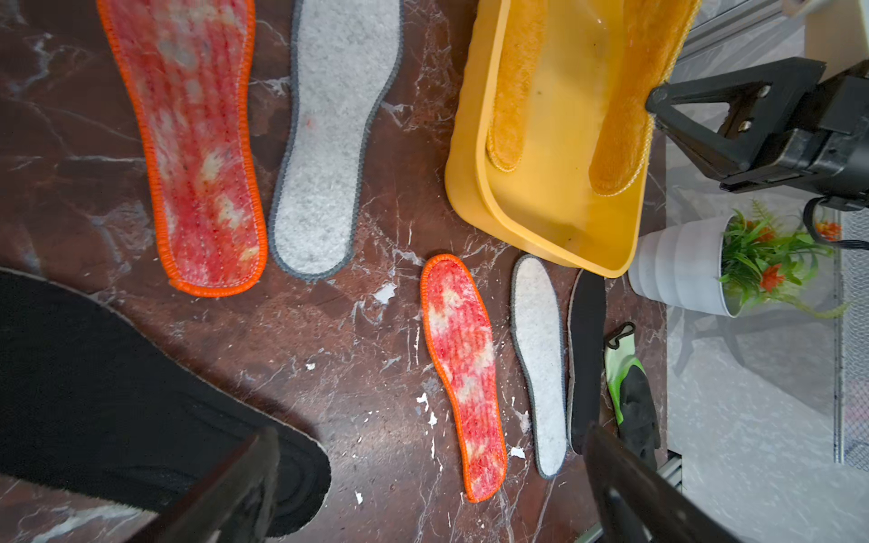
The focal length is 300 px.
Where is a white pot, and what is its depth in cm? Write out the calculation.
Position in the image: (674, 274)
Opposite edges: (678, 224), (684, 307)
Apparent span = √((684 - 678)² + (307 - 224)²) = 83 px
Actual span ≈ 11.0 cm
Distance = focal length × actual span / apparent span = 300 × 11.0 / 83 = 39.8 cm
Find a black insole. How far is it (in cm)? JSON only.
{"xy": [116, 426], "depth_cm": 16.7}
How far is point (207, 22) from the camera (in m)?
0.19
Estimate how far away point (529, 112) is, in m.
0.34
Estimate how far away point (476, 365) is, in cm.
30.4
